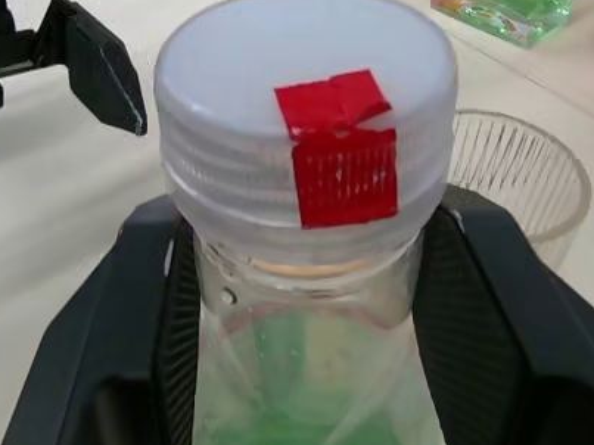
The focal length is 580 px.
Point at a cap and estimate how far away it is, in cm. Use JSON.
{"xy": [257, 44], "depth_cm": 7.2}
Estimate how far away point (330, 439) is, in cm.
9.5
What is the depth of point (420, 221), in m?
0.070
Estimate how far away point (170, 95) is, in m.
0.066
